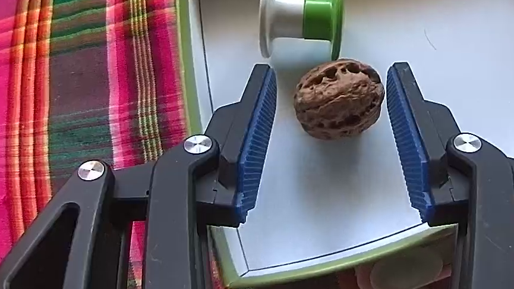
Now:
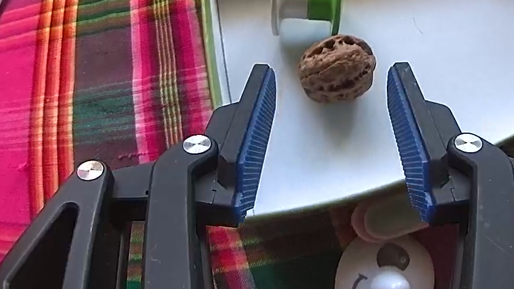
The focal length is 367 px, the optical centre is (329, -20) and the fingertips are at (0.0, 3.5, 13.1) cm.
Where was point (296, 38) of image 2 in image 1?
[290, 60]
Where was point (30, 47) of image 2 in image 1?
[3, 66]
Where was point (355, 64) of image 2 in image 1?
[361, 97]
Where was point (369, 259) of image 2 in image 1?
out of view
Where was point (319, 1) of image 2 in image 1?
[317, 18]
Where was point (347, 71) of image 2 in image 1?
[352, 106]
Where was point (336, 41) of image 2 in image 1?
[338, 69]
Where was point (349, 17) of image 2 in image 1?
[351, 32]
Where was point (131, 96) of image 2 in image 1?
[108, 125]
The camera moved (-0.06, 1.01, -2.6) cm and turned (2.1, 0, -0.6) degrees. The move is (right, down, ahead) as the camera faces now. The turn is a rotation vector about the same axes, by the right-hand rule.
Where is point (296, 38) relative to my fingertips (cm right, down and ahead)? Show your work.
Match in image 1: (290, 60)
Lens distortion: small
With the camera's turn undone = (290, 60) rotated by (-2.1, 0, 0.6) degrees = (289, 74)
Disparity in y = 74 - 38 = 36 px
Pixels from centre = 74 - (-20) = 94 px
Depth = (focal length · move down - pixels from centre · move ahead) / disparity = (367 · 1.01 - 94 · (-2.6)) / 36 = (370.67 - (-244.4)) / 36 = 615.07 / 36 = 17.1 cm
Right of the camera = (x - centre x) · depth / focal length = (296 - 329) · 17.1 / 367 = -1.5 cm
Down from the camera = (y - centre y) · depth / focal length = (38 - (-20)) · 17.1 / 367 = 2.7 cm
Offset = (right, down, depth) - fingertips = (-1.5, 2.7, 17.1) - (0.0, 3.5, 13.1) = (-1.5, -0.8, 4.0) cm
Is that point where the fingertips would close? no
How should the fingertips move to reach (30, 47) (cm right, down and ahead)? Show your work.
Match in image 1: (3, 66)
Lens distortion: too large to triangulate
Depth by eye ≈ 15.9 cm
Right of the camera ≈ -17.5 cm
Down from the camera ≈ 3.9 cm
Offset = (right, down, depth) - fingertips = (-17.5, 3.9, 15.9) - (0.0, 3.5, 13.1) = (-17.5, 0.4, 2.8) cm
Is that point where the fingertips would close? no
